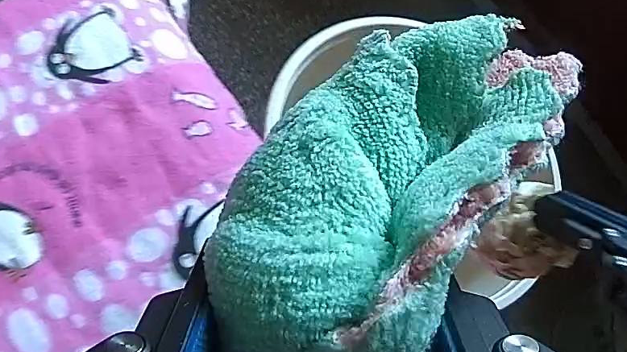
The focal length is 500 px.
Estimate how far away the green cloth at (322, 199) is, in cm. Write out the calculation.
Actual size: about 4.5 cm
Opposite edges: (247, 162), (456, 266)
Size in pixels = sqrt((456 - 247)^2 + (266 - 162)^2) = 233 px
Depth = focal length * actual size / size in pixels = 500 * 4.5 / 233 = 9.7 cm
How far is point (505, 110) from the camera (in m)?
0.10
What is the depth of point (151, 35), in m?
0.28
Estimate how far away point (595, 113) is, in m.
1.01
